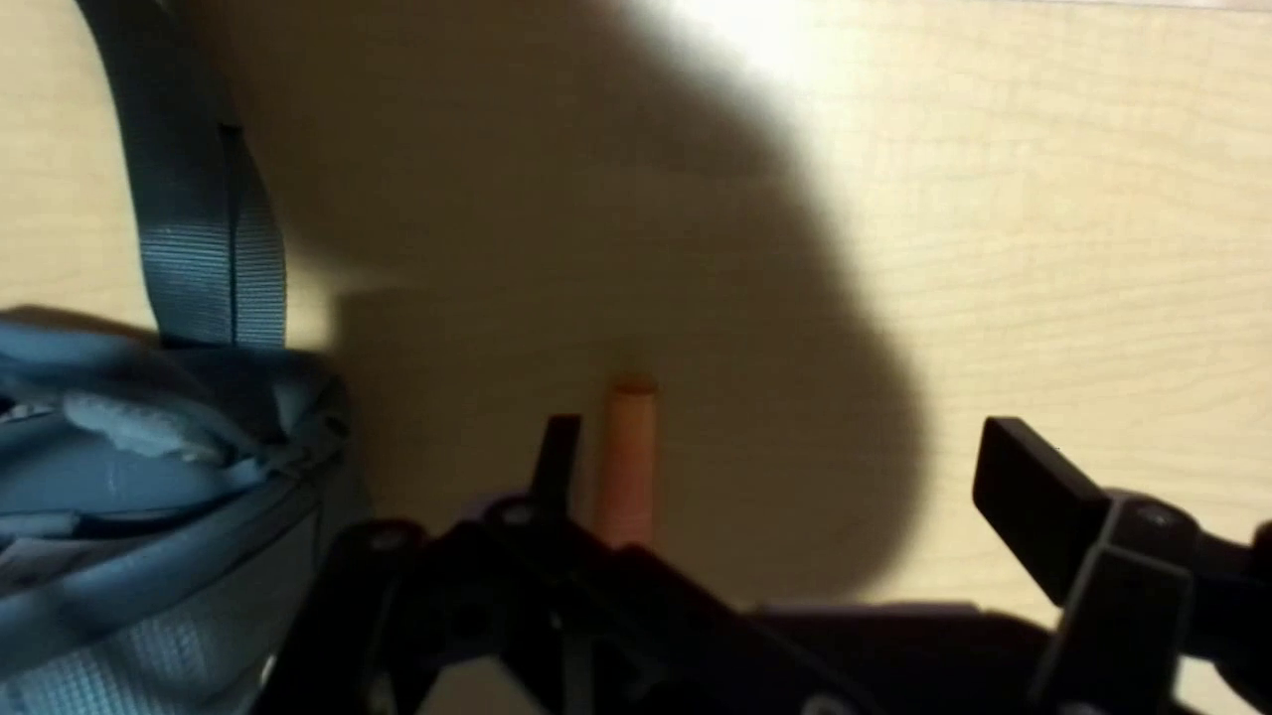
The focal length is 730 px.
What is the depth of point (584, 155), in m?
0.27
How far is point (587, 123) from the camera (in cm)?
26.5
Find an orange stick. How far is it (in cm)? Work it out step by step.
Position in the image: (624, 500)
Edges: (602, 461), (654, 462)
Apparent span = √((654 − 602)² + (462 − 461)²) = 52 px
Physical span ≈ 2.1 cm
Depth = focal length × physical span / apparent span = 730 × 2.1 / 52 = 29.5 cm
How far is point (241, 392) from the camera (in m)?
0.21
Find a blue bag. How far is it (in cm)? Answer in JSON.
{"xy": [183, 495], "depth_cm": 26.2}
